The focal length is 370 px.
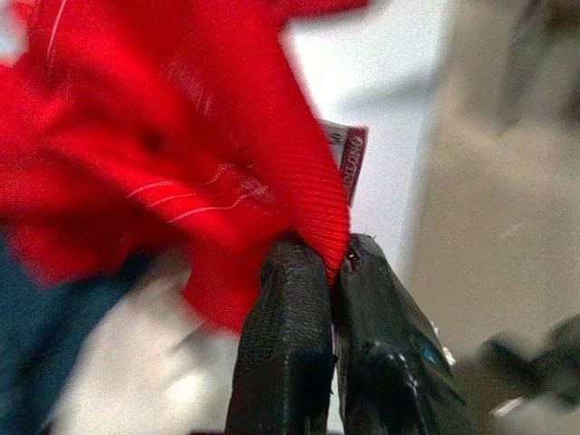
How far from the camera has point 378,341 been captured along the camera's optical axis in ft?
0.189

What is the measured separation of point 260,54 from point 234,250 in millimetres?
52

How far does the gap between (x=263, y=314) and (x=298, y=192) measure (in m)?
0.026

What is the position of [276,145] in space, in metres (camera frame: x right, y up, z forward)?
(-0.003, 0.015, 0.076)

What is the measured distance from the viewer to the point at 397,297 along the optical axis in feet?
0.212

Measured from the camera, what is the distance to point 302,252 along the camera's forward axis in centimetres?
7.3

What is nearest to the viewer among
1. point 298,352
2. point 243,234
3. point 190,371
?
point 298,352

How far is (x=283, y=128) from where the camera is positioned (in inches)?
2.93

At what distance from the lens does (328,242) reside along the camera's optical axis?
0.075m

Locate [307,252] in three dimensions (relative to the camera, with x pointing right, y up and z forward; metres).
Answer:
(0.003, -0.007, 0.073)

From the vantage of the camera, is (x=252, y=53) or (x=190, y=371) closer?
(x=252, y=53)

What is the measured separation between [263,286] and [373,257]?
22 mm

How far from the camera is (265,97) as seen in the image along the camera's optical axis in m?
0.075

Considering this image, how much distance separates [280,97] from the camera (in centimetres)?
7.4

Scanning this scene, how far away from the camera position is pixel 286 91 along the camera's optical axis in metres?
0.074

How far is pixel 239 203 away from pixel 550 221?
39.83 inches

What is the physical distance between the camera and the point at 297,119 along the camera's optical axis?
75mm

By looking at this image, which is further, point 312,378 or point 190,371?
point 190,371

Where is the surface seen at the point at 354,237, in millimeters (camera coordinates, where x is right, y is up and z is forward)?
(13, -5, 77)

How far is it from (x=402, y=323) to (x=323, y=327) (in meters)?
0.013

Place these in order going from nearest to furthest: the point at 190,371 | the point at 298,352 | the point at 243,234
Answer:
the point at 298,352
the point at 243,234
the point at 190,371

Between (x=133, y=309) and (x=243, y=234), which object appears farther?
(x=133, y=309)
